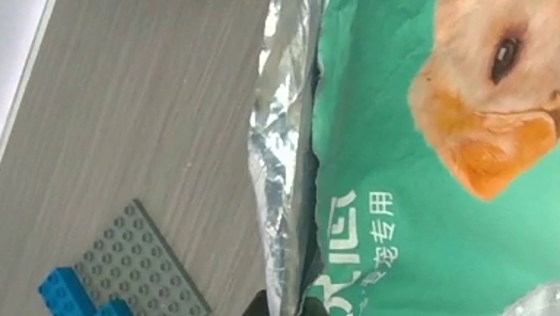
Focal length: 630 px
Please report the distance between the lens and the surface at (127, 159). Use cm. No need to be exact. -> 58 centimetres.
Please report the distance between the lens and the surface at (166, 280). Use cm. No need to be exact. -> 54 centimetres.
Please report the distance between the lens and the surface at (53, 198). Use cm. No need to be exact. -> 63 centimetres.
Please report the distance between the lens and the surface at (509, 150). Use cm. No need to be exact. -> 18 centimetres.
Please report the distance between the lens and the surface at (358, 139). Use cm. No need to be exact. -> 16 centimetres.
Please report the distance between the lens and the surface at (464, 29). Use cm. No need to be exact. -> 17 centimetres.
